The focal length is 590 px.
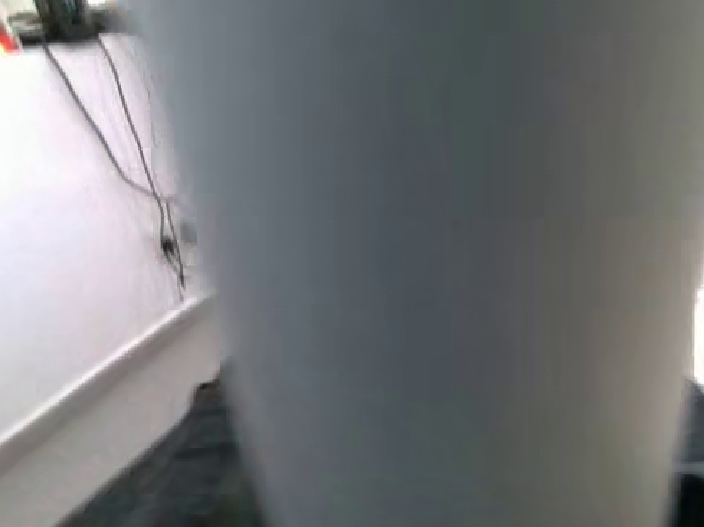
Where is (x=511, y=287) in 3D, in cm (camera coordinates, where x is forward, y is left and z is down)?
(5.3, -1.5, 0.2)

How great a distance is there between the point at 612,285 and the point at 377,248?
22mm

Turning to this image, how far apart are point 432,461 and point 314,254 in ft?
0.086

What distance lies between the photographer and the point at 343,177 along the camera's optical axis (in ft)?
0.163

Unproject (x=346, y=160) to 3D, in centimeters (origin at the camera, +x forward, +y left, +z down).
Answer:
(4.9, 0.0, -0.9)

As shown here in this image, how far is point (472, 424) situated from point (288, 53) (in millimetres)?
39

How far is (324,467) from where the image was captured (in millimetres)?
64

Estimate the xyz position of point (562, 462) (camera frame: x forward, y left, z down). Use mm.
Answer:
(61, -22, 21)

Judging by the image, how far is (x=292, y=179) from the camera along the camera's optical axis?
5.1cm

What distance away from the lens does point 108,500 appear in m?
0.065

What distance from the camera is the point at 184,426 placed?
3.01 inches

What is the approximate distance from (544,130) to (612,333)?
2.2 centimetres

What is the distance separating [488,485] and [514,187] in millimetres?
33

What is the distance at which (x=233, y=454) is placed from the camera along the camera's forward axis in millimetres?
69

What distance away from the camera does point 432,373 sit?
57mm

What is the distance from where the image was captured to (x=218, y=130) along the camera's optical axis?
0.052 m

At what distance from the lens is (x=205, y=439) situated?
0.072m
